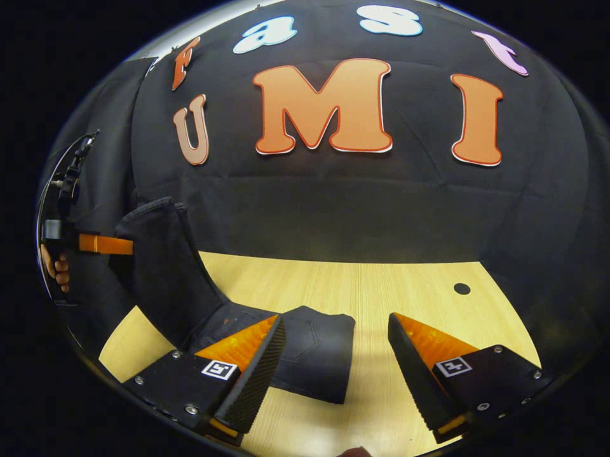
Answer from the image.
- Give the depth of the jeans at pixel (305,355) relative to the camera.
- about 12.4 inches
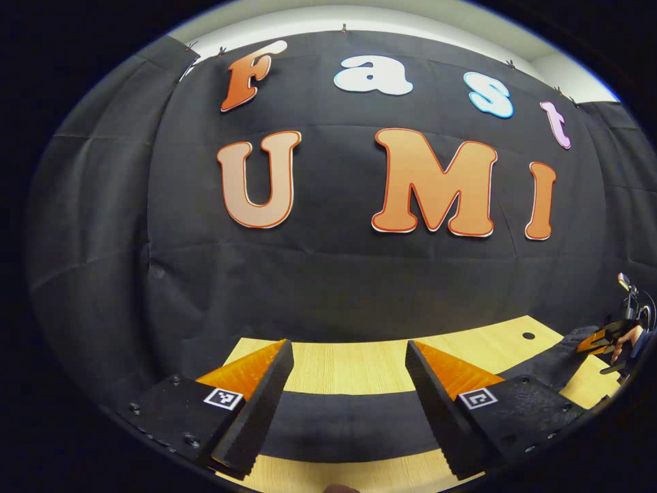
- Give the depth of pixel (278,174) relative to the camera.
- about 21.9 inches
